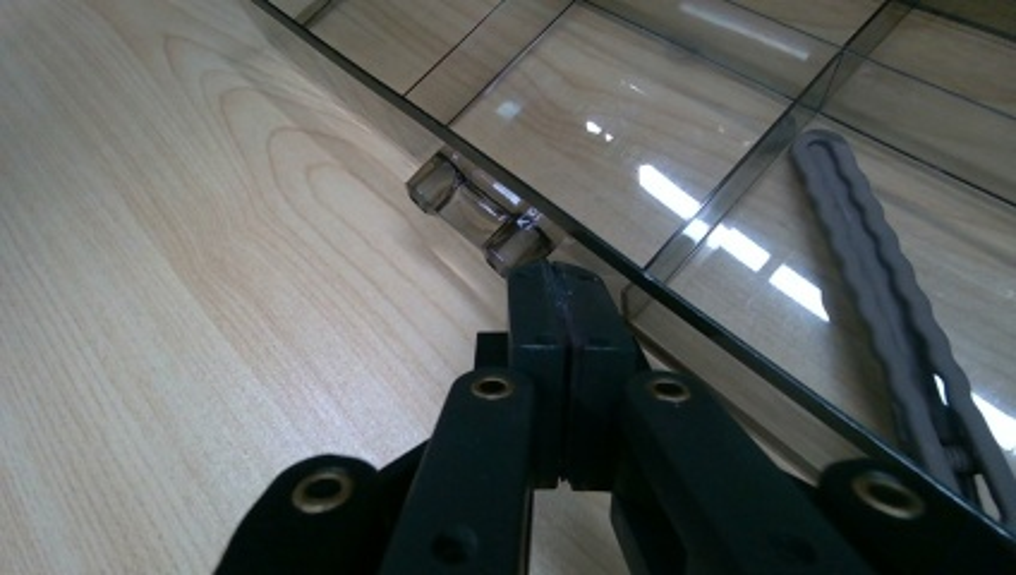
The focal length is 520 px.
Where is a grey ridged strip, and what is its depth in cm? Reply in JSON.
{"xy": [947, 437], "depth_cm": 7.7}
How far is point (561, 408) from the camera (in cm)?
7.7
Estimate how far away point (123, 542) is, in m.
0.12
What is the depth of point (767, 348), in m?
0.10
